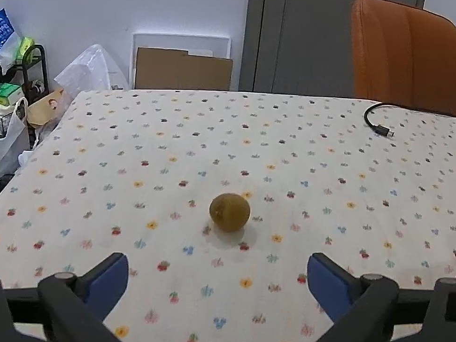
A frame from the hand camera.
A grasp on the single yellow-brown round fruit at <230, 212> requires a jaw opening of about 0.028 meters.
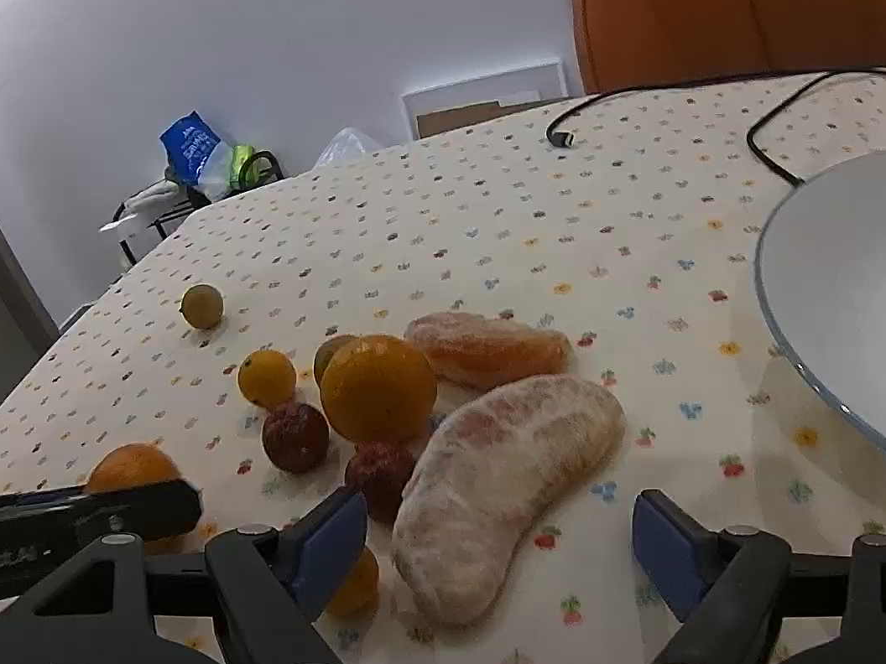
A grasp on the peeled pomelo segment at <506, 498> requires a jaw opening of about 0.040 meters.
